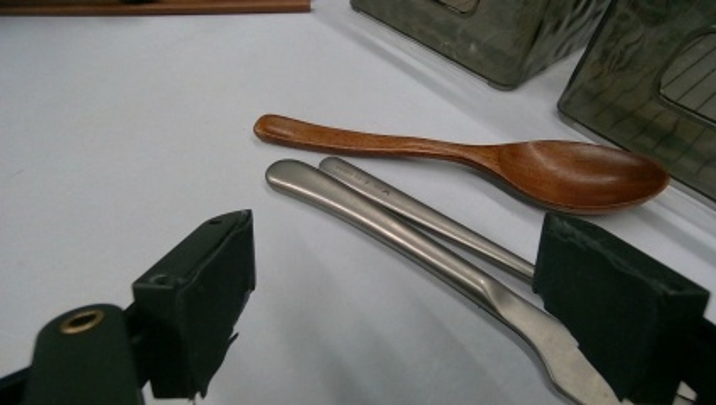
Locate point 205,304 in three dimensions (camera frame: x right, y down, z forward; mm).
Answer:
(-28, 18, 66)

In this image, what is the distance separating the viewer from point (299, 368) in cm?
11.9

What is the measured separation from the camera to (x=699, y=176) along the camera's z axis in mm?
158

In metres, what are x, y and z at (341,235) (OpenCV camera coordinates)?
(-0.006, 0.013, 0.151)

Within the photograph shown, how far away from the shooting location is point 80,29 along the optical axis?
0.261 m

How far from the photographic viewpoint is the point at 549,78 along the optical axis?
219 millimetres

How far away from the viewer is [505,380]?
4.58 inches

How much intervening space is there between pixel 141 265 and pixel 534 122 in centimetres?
19.8

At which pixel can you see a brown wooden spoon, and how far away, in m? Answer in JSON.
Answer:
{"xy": [473, 156], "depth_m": 0.165}

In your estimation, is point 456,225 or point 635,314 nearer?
point 635,314

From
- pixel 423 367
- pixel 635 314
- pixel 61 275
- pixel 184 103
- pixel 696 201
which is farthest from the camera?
pixel 184 103

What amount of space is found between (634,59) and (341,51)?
0.158m

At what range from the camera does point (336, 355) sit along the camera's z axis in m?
0.122

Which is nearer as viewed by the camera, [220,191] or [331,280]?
[331,280]

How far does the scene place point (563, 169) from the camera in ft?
0.510

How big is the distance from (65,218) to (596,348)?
196 mm

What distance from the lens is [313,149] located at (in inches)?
7.09

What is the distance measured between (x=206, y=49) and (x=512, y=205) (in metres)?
0.214
